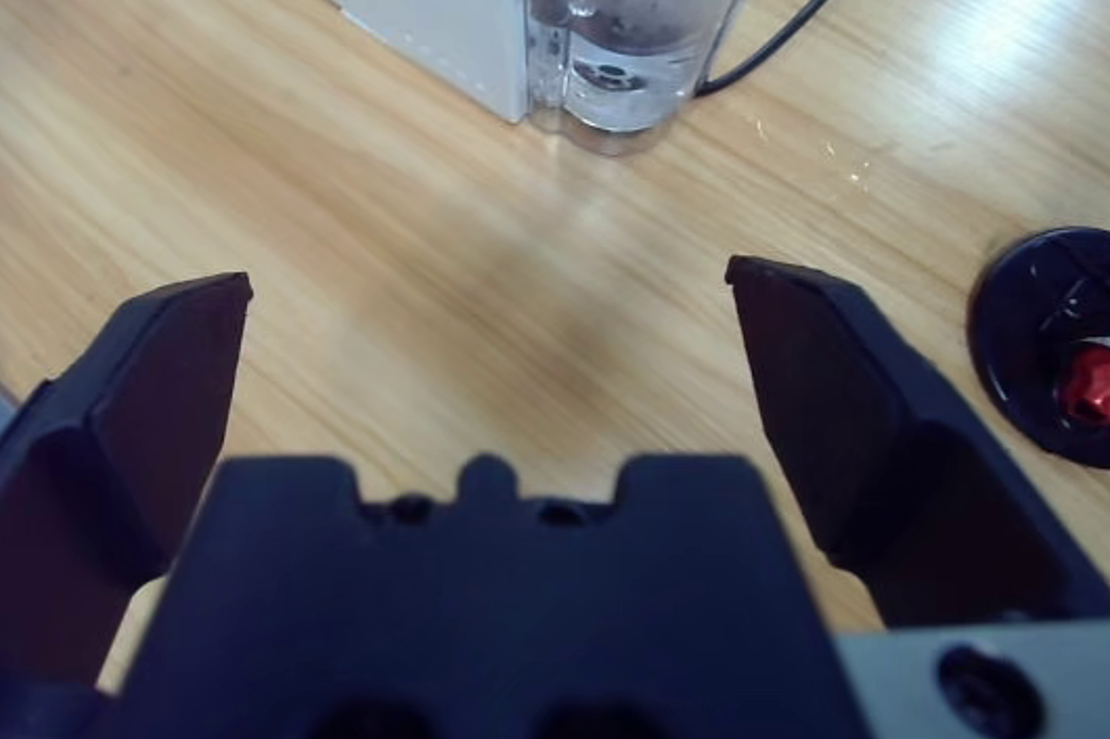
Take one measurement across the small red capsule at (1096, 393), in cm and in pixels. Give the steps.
Physical size: about 3.1 cm
Opposite edges: (1096, 346), (1096, 423)
Size in the image = 423 - 346 = 77 px
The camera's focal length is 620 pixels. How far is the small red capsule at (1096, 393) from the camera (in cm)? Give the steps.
Depth = focal length * physical size / size in the image = 620 * 3.1 / 77 = 25.0 cm
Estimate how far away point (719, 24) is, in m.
0.24
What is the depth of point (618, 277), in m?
0.31
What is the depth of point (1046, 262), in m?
0.28
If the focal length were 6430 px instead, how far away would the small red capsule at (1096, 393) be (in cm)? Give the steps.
Depth = focal length * physical size / size in the image = 6430 * 3.1 / 77 = 258.9 cm
